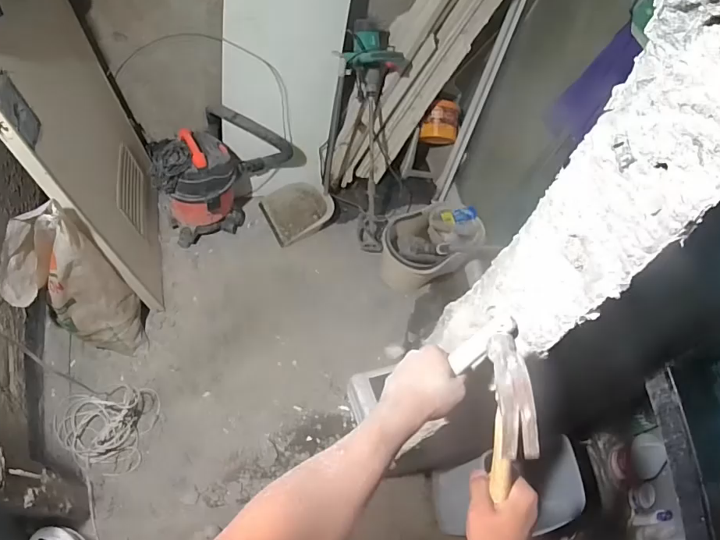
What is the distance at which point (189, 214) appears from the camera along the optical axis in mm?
1756

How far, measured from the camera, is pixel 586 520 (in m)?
1.41

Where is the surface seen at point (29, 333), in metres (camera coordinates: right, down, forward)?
(-1.164, 0.175, 1.394)

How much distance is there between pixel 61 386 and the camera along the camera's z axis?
1.42m

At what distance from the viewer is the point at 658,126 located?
0.32 m

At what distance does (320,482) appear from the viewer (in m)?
0.39

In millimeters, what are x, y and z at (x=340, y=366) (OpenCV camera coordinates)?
(-68, 336, 1660)

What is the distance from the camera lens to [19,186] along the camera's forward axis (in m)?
1.41

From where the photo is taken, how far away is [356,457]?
0.42 metres

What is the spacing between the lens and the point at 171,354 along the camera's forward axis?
1.54 m

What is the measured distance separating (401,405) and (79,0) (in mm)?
1658

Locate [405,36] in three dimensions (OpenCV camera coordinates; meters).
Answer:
(0.176, -0.910, 1.696)

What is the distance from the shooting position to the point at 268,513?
34.9cm
